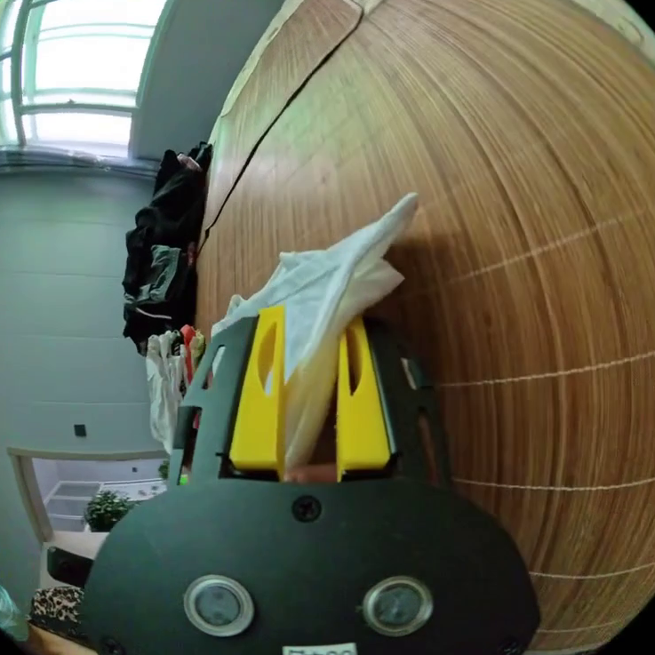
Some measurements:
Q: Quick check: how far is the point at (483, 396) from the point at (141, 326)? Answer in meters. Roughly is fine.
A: 1.53 m.
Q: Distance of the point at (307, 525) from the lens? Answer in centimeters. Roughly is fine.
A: 4 cm.
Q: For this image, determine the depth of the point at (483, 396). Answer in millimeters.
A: 154 mm.
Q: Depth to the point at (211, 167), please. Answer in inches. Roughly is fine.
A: 40 in.
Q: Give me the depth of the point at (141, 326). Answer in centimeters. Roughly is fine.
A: 116 cm.
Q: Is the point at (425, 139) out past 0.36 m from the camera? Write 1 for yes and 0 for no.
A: 0
